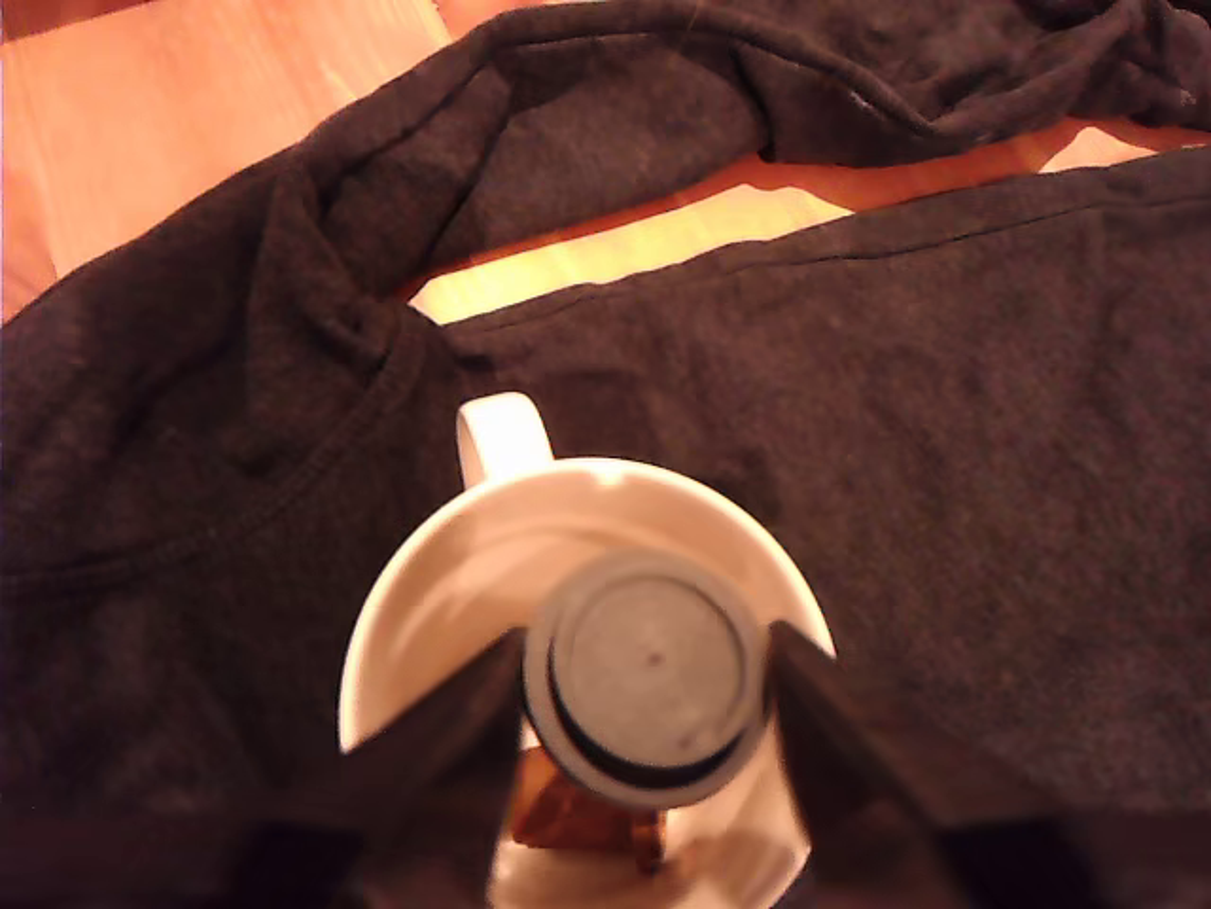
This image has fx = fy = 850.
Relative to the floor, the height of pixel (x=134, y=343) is 28 mm.
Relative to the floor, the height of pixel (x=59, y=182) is 0 mm.
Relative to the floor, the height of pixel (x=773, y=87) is 29 mm.
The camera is 220 mm above the floor.
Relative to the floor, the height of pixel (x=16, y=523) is 32 mm.
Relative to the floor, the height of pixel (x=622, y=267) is 0 mm.
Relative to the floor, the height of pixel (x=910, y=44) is 18 mm.
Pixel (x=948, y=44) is 24 mm above the floor.
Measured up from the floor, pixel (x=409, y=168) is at 25 mm.
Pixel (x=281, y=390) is 17 mm above the floor.
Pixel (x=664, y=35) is 29 mm above the floor.
